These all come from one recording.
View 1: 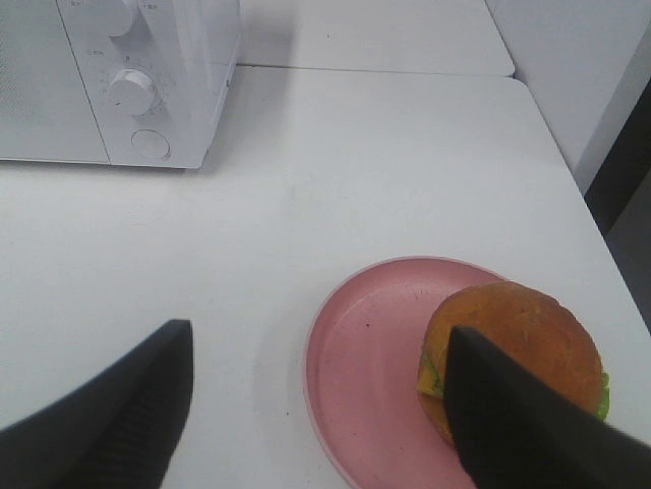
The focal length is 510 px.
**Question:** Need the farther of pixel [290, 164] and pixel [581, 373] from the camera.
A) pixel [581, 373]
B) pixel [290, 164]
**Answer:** B) pixel [290, 164]

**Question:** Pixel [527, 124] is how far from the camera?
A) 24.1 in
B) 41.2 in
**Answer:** A) 24.1 in

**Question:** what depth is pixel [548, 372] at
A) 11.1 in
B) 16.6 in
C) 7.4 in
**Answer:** A) 11.1 in

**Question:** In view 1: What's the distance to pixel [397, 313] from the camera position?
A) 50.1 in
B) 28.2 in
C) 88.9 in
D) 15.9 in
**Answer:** D) 15.9 in

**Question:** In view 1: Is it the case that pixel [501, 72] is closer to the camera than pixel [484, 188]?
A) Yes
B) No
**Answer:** B) No

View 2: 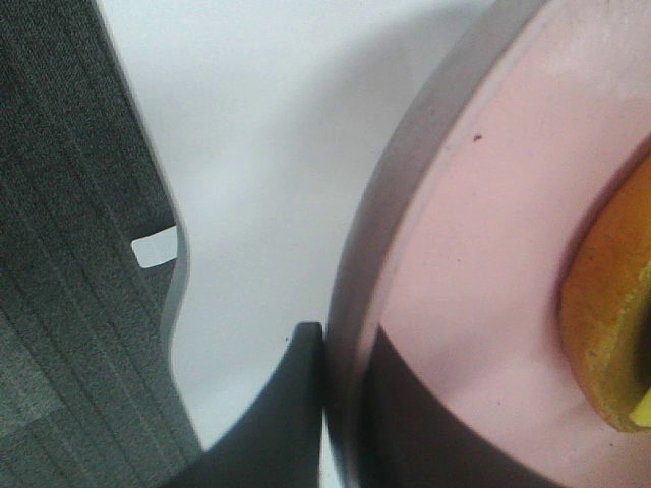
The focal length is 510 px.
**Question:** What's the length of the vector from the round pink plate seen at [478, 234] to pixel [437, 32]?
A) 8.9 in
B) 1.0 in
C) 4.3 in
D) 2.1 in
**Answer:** C) 4.3 in

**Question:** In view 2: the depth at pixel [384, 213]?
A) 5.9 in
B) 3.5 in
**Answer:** B) 3.5 in

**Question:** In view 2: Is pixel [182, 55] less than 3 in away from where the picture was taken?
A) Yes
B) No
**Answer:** B) No

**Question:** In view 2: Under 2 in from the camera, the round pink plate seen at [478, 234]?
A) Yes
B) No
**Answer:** B) No

